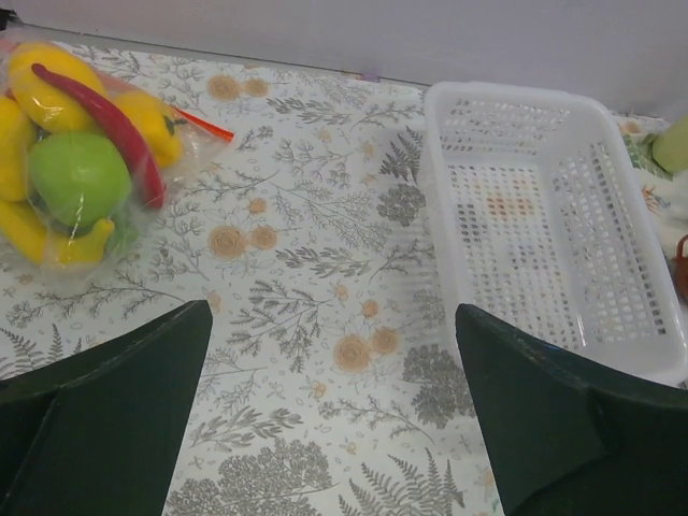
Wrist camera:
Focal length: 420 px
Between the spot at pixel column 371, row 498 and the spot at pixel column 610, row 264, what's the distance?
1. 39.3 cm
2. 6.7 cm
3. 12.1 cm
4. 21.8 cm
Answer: 1. 39.3 cm
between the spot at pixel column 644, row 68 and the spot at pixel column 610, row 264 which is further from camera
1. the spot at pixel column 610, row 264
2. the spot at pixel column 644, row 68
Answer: 2. the spot at pixel column 644, row 68
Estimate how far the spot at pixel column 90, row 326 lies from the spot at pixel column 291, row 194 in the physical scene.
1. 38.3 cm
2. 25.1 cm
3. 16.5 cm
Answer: 2. 25.1 cm
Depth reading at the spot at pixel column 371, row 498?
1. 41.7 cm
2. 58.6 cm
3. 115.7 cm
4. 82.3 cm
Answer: 1. 41.7 cm
